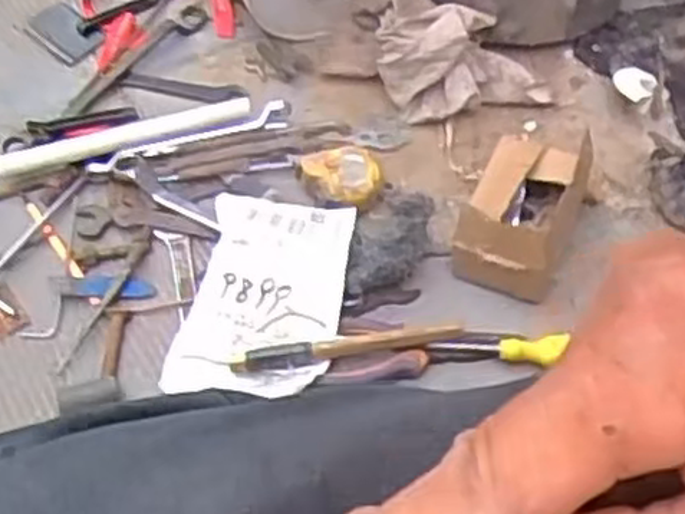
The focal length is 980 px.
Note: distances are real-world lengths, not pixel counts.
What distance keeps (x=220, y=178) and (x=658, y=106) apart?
43.3cm

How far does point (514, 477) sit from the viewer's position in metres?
0.16

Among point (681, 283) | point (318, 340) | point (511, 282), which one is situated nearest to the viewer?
point (681, 283)

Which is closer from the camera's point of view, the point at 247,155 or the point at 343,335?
the point at 343,335

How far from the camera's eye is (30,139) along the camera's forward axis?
2.806 ft

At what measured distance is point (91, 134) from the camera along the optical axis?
0.85 meters

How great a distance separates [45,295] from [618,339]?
2.235 feet

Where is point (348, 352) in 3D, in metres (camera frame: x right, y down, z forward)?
(0.004, 0.073, 0.755)

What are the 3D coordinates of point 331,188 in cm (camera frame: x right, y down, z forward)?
(-1.0, -5.8, 83.6)

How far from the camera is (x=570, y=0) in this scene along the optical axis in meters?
1.03

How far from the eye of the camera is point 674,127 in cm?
94.6

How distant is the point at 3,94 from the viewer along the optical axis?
894 mm

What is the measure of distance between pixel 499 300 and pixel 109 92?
1.331ft

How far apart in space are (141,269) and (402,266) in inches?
8.50

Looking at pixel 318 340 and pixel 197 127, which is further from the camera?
pixel 197 127

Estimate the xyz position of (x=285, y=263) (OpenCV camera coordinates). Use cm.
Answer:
(-4.5, 0.5, 77.4)

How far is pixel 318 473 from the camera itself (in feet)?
0.72

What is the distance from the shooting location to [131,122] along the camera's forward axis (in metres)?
0.87

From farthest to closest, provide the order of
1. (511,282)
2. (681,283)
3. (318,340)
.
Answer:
(511,282)
(318,340)
(681,283)

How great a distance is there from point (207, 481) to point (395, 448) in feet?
0.15

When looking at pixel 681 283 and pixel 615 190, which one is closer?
pixel 681 283

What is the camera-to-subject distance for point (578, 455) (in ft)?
0.52
